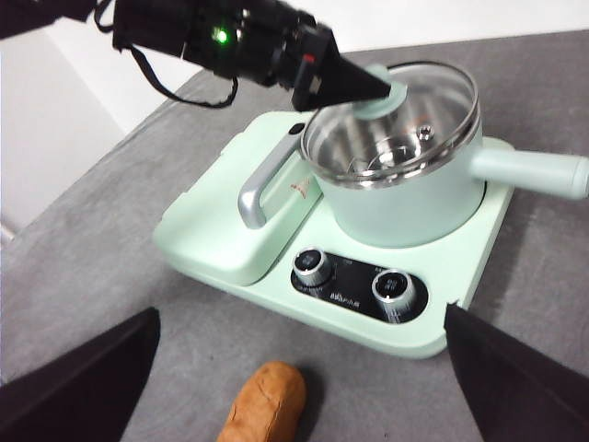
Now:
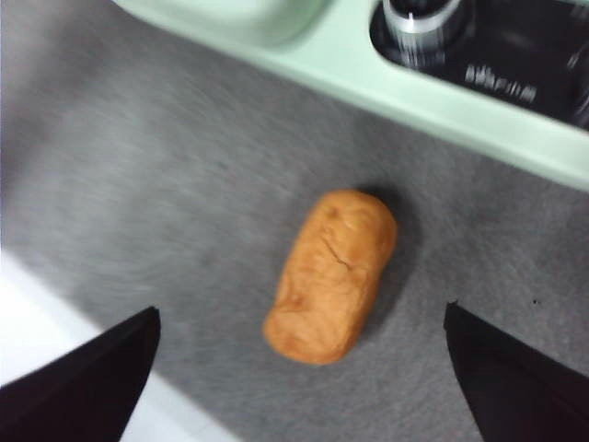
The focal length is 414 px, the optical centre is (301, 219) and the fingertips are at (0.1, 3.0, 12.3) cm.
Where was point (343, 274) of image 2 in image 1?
[265, 403]
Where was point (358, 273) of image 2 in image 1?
[273, 402]
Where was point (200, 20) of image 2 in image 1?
[212, 272]
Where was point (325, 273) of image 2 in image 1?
[255, 402]
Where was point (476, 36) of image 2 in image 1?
[335, 279]
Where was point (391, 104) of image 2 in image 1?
[303, 313]
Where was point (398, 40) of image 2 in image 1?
[301, 280]
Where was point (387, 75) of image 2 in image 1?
[299, 298]
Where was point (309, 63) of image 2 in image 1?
[264, 293]
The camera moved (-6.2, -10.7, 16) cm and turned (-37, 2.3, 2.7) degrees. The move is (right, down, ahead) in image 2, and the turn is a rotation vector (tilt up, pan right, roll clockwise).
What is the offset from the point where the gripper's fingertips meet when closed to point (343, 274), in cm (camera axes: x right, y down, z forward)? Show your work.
Match in image 1: (265, 403)
Lens distortion: small
With the camera's turn undone = (265, 403) rotated by (37, -2.3, -2.7) degrees = (252, 125)
Disparity in y = 125 - 274 = -149 px
Pixels from centre = 125 - 219 = -94 px
Depth = (focal length · move down - pixels from centre · move ahead) / disparity = (414 · (-10.7) - (-94) · 16) / (-149) = (-4429.8 - (-1504)) / (-149) = -2925.8 / (-149) = 19.6 cm
Right of the camera = (x - centre x) · depth / focal length = (343 - 301) · 19.6 / 414 = 2.0 cm
Down from the camera = (y - centre y) · depth / focal length = (274 - 219) · 19.6 / 414 = 2.6 cm
From the fingertips = (right, down, depth) - fingertips = (2.0, 2.6, 19.6) - (0.1, 3.0, 12.3) = (1.9, -0.4, 7.3) cm
Would closing now pinch that exact spot? no
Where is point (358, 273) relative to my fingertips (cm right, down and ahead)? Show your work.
Match in image 1: (273, 402)
Lens distortion: small
With the camera's turn undone = (273, 402) rotated by (37, -2.3, -2.7) degrees = (260, 124)
Disparity in y = 124 - 273 = -149 px
Pixels from centre = 124 - 219 = -95 px
Depth = (focal length · move down - pixels from centre · move ahead) / disparity = (414 · (-10.7) - (-95) · 16) / (-149) = (-4429.8 - (-1520)) / (-149) = -2909.8 / (-149) = 19.5 cm
Right of the camera = (x - centre x) · depth / focal length = (358 - 301) · 19.5 / 414 = 2.7 cm
Down from the camera = (y - centre y) · depth / focal length = (273 - 219) · 19.5 / 414 = 2.5 cm
From the fingertips = (right, down, depth) - fingertips = (2.7, 2.5, 19.5) - (0.1, 3.0, 12.3) = (2.6, -0.5, 7.2) cm
Would closing now pinch that exact spot? no
